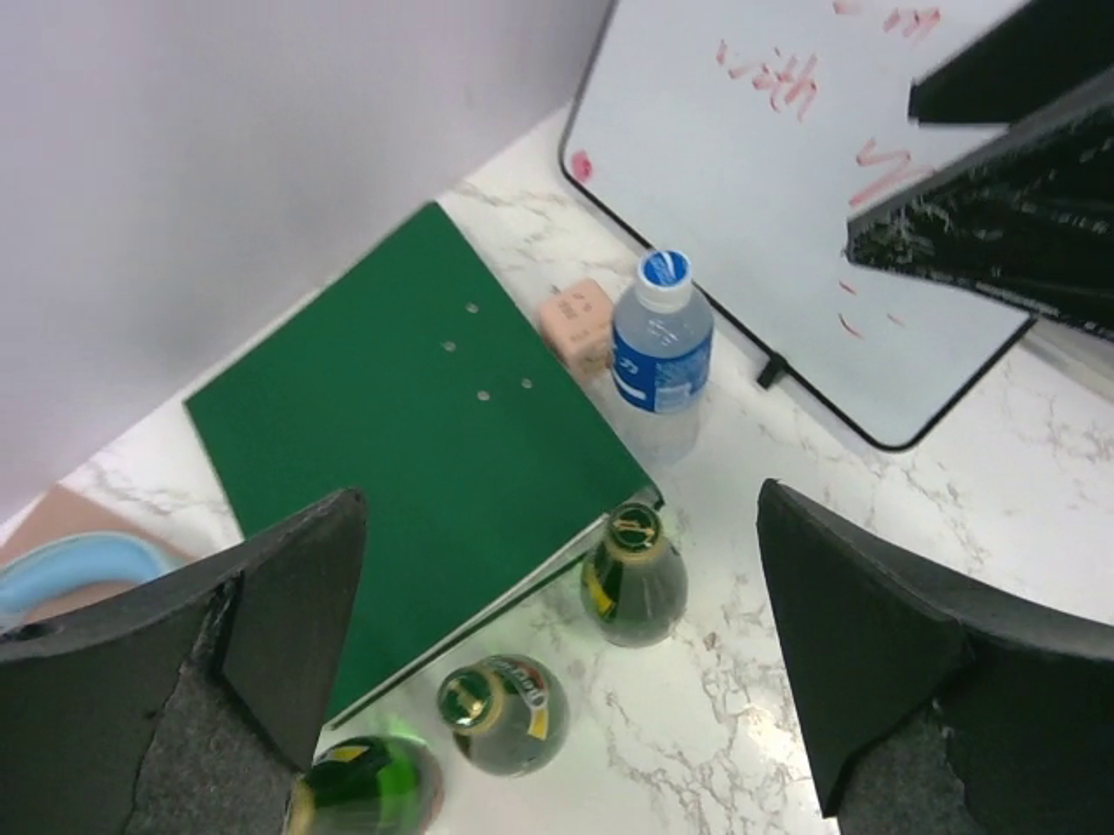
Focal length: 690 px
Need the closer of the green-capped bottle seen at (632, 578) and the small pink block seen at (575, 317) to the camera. green-capped bottle
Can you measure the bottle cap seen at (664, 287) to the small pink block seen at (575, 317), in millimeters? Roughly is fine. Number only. 183
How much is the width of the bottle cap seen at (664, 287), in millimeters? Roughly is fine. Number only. 29
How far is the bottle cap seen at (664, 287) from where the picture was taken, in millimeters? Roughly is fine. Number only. 361
